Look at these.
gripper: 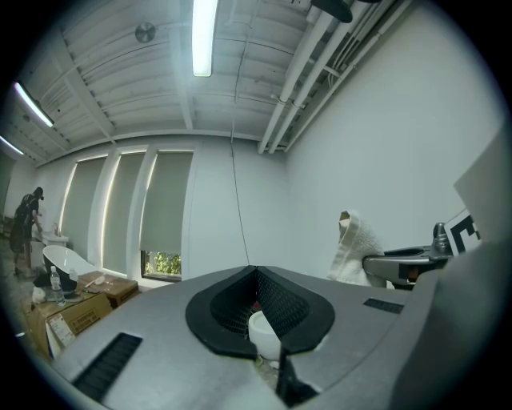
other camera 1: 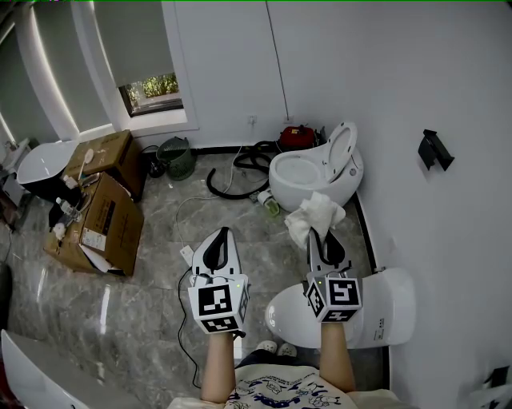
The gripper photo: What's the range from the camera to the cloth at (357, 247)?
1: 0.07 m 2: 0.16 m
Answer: 2: 0.16 m
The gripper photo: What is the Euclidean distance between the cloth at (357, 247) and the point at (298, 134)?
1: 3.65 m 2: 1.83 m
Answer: 2: 1.83 m
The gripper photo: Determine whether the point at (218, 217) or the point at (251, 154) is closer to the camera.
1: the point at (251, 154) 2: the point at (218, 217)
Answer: 2: the point at (218, 217)
